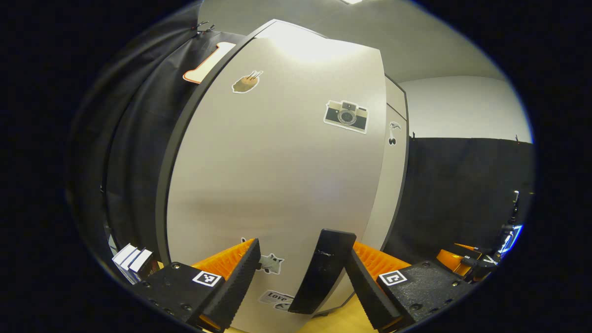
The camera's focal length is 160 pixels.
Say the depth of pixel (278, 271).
13.4 cm or so.
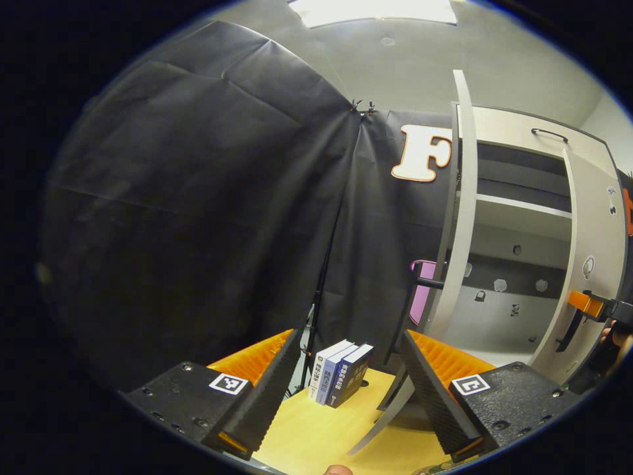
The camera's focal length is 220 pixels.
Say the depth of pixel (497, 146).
31.0 cm or so.
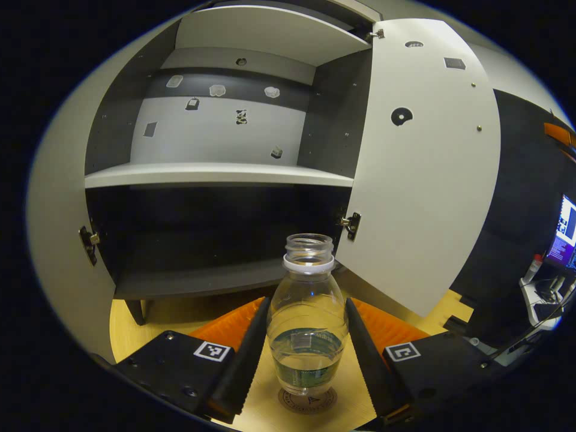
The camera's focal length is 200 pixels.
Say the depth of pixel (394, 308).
37.9 cm or so.
